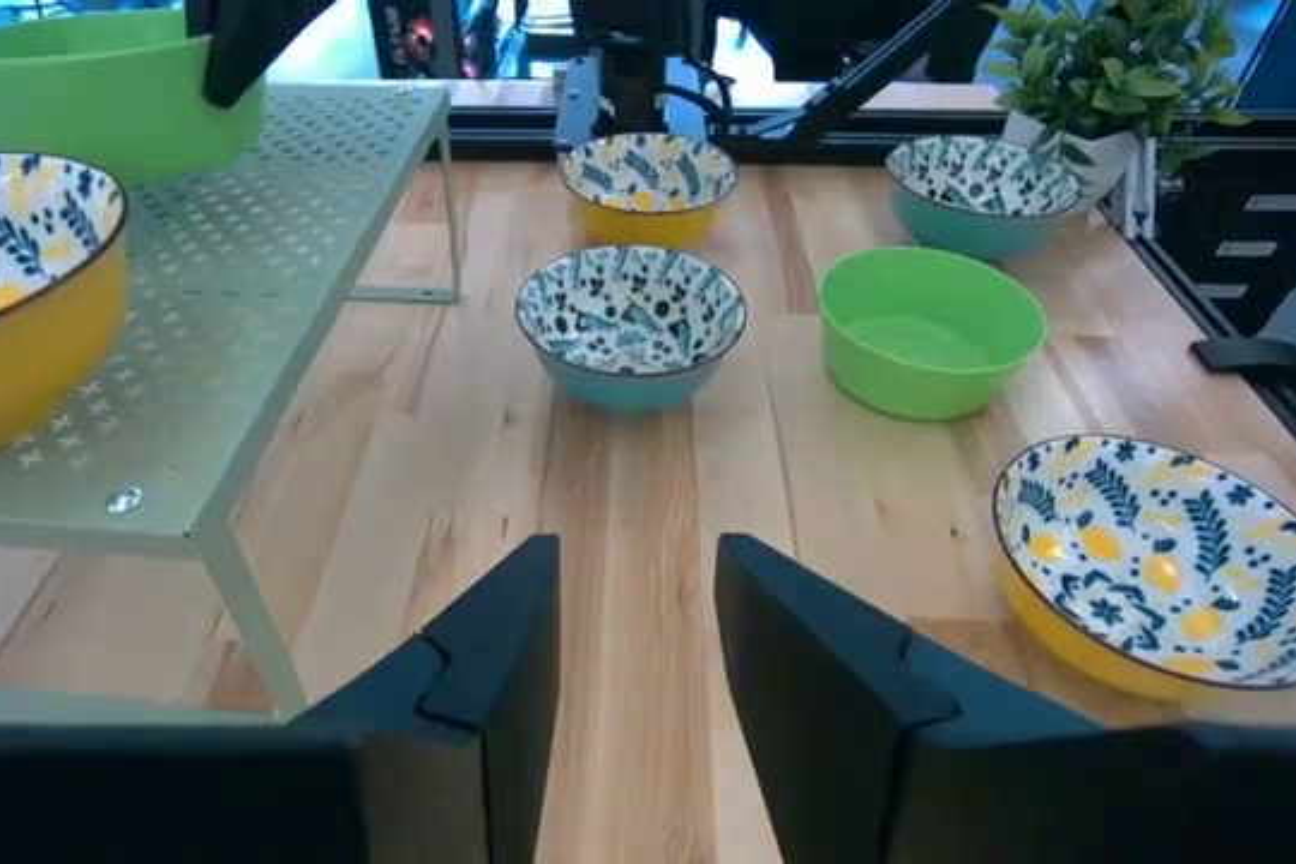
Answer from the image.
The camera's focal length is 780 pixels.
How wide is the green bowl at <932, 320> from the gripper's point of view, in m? 0.113
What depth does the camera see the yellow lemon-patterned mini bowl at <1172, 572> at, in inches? 13.1
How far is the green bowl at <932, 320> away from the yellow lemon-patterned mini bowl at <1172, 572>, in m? 0.194
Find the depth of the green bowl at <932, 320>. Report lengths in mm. 471
